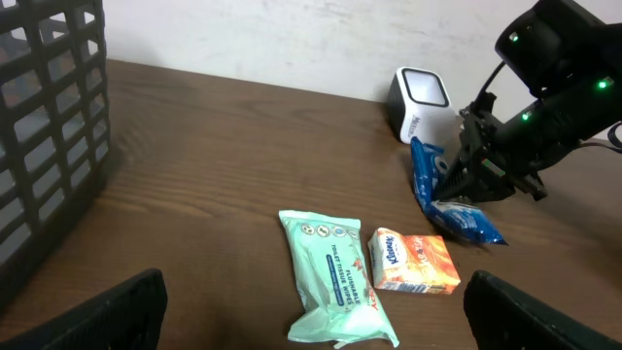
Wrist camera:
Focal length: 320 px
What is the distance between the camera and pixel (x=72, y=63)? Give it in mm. 227 mm.
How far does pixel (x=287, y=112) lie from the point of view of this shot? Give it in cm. About 51.3 cm from the camera.
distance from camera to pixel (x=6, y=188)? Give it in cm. It's roughly 18.4 cm from the lens.
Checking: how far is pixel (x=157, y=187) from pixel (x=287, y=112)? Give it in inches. Best guess: 9.7 in.
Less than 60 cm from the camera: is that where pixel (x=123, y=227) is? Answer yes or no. Yes.
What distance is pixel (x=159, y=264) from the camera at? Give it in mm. Roughly 263 mm from the viewpoint.
